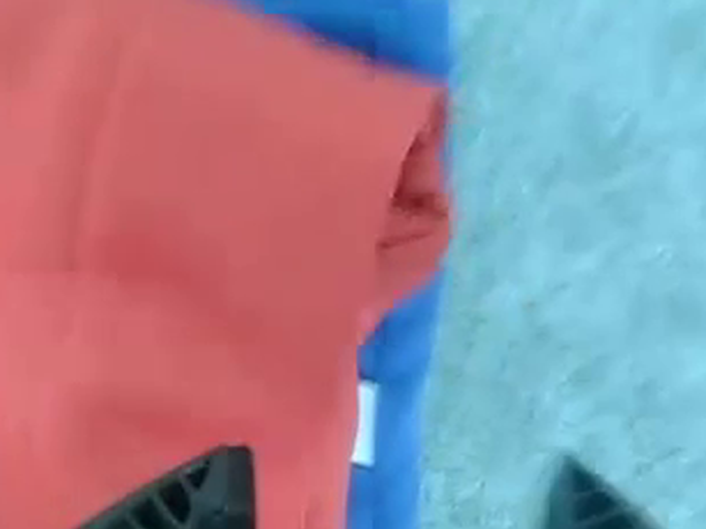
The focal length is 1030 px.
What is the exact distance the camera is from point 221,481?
0.403ft

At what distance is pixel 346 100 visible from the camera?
17.8cm

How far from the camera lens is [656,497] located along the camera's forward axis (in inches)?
9.04

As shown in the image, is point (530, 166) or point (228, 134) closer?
point (228, 134)

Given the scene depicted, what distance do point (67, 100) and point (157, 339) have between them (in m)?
0.045

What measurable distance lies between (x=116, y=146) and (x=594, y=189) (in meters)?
0.106

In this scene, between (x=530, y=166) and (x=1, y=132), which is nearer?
(x=1, y=132)

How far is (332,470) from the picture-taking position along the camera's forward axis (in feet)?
0.613

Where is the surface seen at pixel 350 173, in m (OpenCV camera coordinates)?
(0.000, -0.016, 0.178)

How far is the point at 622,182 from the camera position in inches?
9.06

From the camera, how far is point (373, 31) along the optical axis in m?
0.207

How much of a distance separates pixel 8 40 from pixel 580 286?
5.03 inches

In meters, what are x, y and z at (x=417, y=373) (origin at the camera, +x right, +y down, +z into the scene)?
(0.012, 0.021, 0.200)

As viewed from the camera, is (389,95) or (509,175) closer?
(389,95)

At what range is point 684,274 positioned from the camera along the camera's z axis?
23.2 centimetres

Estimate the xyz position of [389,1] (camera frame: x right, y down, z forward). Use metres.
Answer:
(0.007, -0.052, 0.208)

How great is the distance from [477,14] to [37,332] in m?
0.114

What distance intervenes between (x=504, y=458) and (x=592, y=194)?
0.200 ft

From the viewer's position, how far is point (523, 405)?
22.7 cm

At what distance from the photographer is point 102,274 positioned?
0.611 feet
